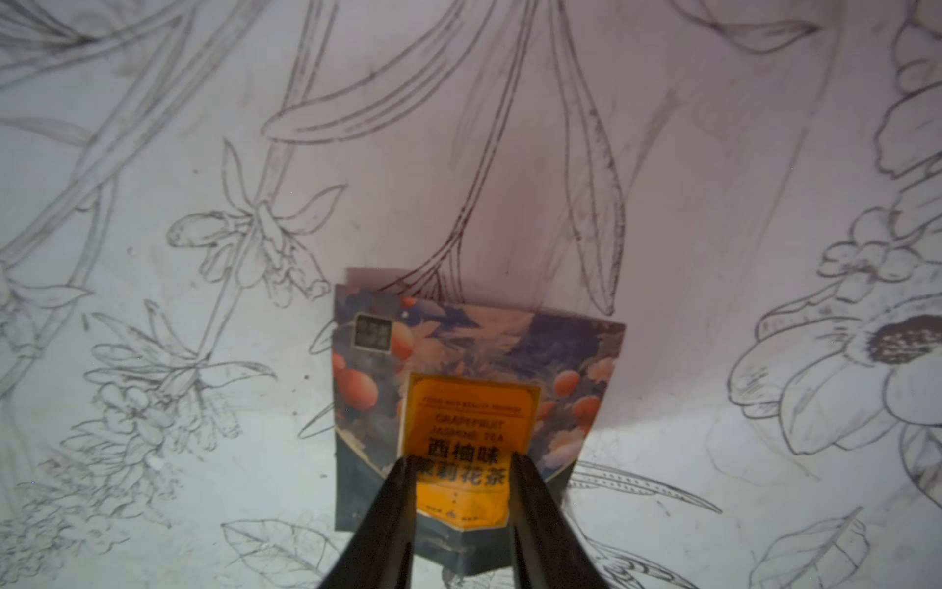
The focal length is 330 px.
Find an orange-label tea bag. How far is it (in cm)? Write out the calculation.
Position in the image: (469, 420)
Edge pixels: (400, 443), (509, 459)
Span in the image = √((509 − 400)² + (459 − 443)²) = 110 px
Physical span ≈ 3.1 cm
Depth = focal length × physical span / span in the image = 330 × 3.1 / 110 = 9.3 cm
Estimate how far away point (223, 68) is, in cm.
7.3
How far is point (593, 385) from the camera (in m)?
0.097
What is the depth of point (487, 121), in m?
0.076
